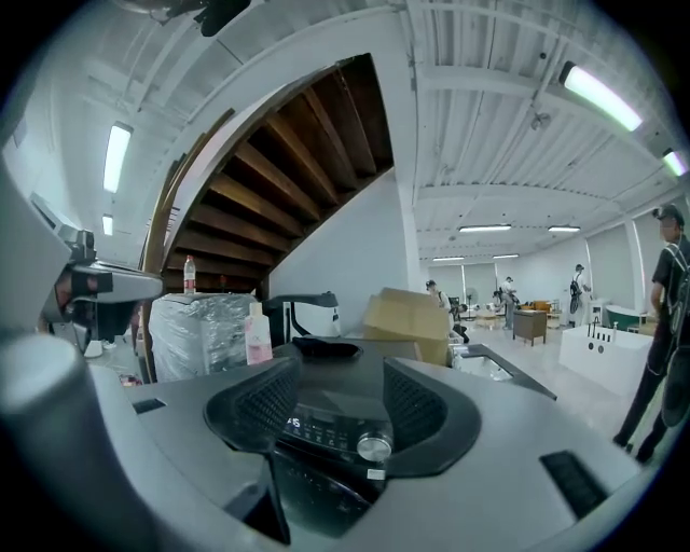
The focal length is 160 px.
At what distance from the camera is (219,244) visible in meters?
1.27

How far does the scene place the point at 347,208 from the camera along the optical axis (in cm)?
178.5

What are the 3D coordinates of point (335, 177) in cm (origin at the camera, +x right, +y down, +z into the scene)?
(-7.0, -99.1, 147.9)

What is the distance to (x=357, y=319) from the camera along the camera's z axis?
1.71 meters

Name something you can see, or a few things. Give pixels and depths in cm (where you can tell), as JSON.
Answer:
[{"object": "dial", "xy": [374, 447]}, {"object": "washing machine", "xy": [325, 404], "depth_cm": 29.4}]

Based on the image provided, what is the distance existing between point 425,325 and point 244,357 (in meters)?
1.08

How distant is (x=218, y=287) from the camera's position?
1.60 m

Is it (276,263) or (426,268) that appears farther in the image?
(426,268)

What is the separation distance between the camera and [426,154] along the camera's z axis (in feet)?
4.93

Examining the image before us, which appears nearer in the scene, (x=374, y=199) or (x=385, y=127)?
(x=385, y=127)

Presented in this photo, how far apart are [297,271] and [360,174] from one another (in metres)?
1.35

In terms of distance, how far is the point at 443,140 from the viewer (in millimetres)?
1264

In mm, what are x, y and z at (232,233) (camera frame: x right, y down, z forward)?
(-946, -369, 1216)

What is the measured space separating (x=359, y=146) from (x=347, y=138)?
0.449 feet

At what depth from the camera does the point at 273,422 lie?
0.208ft

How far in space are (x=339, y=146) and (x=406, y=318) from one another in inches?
56.77

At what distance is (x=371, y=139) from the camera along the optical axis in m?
1.30

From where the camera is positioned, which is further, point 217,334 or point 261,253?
point 261,253
